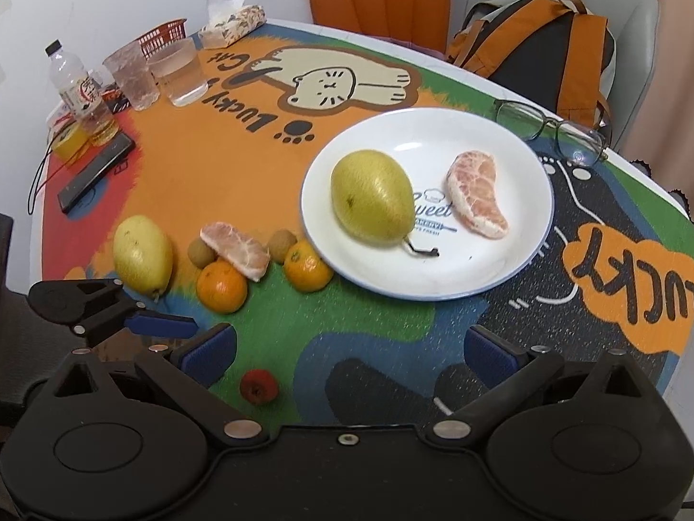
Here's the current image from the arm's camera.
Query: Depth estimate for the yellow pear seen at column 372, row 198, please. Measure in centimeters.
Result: Approx. 25.2 centimeters
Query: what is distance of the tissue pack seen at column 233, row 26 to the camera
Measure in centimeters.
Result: Approx. 64.5 centimeters
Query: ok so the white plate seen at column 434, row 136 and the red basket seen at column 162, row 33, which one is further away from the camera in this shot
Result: The red basket
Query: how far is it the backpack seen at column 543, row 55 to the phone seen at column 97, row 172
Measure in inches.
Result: Approx. 30.7 inches
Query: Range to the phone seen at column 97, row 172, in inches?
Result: Approx. 17.7 inches
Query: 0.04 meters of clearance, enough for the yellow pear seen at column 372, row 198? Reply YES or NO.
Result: NO
